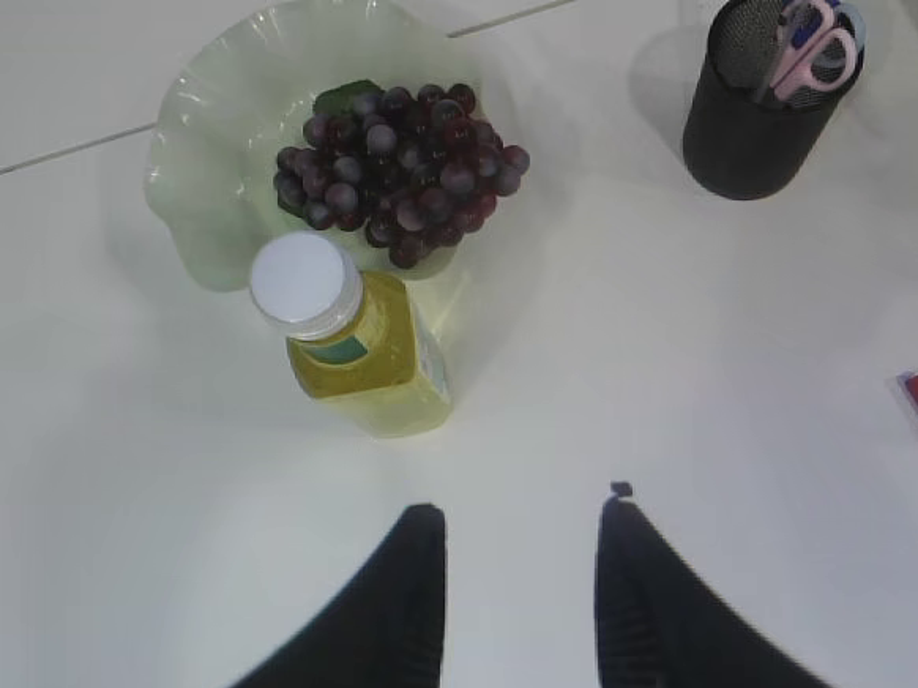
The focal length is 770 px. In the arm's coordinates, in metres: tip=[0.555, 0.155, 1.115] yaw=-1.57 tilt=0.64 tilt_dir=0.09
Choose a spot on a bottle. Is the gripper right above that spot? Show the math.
Bottle: pixel (355, 338)
Spot straight below the gripper: (553, 572)
Error right in the image ≈ -0.082 m
Error up in the image ≈ 0.097 m
Image right, in the arm's axes = (cos(yaw), sin(yaw)) = (cos(-1.57), sin(-1.57)) = (0.001, -1.000)
Image up, in the arm's axes = (-sin(yaw), cos(yaw)) = (1.000, 0.001)
Move = error right × image right + error up × image up = -0.082 × (0.001, -1.000) + 0.097 × (1.000, 0.001) = (0.097, 0.082) m
Target = tip + move = (0.555, 0.155) + (0.097, 0.082) = (0.652, 0.237) m
Length of the move = √(0.097² + 0.082²) = 0.127 m
Lined up (within 0.02 m)? 0.127 ≥ 0.02, so no
